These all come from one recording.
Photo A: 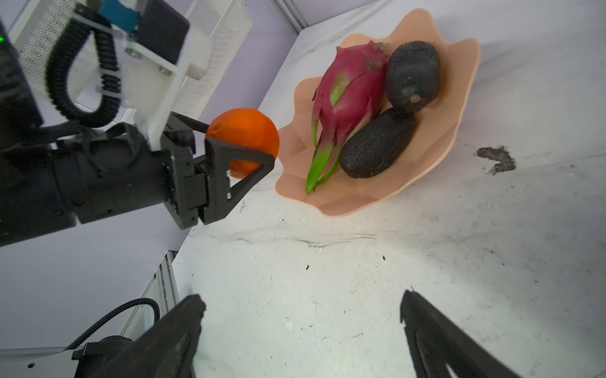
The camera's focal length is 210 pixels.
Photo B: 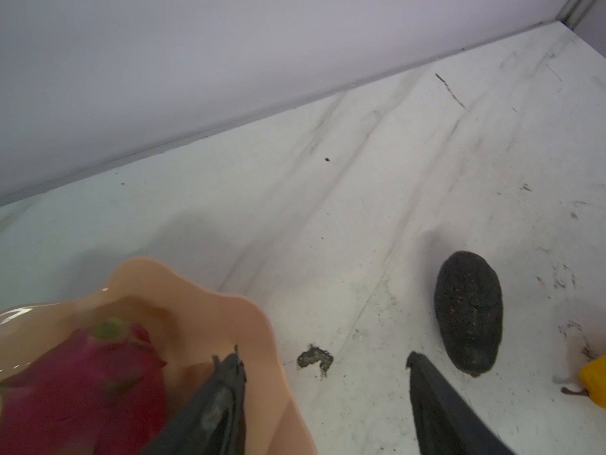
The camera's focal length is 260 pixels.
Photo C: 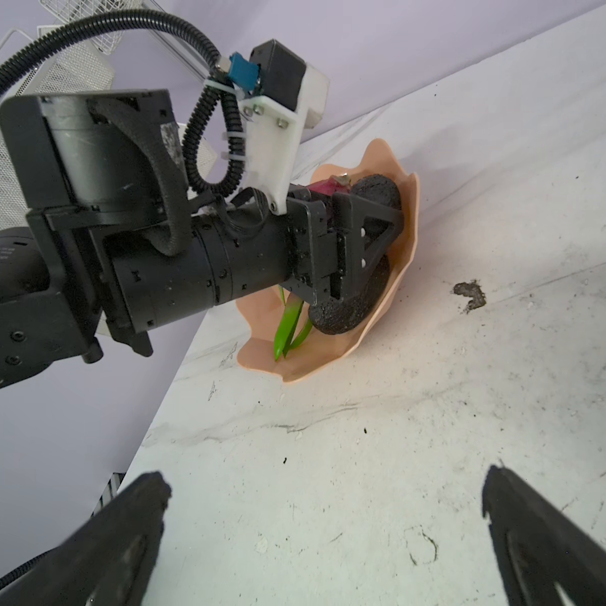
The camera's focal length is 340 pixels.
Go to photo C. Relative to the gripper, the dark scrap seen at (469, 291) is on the right.
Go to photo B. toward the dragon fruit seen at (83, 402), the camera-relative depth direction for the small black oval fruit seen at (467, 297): closer
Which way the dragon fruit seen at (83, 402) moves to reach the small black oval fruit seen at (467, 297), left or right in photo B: right.
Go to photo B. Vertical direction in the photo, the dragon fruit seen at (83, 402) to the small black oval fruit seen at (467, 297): up.
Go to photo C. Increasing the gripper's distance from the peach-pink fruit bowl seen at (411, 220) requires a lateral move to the left.
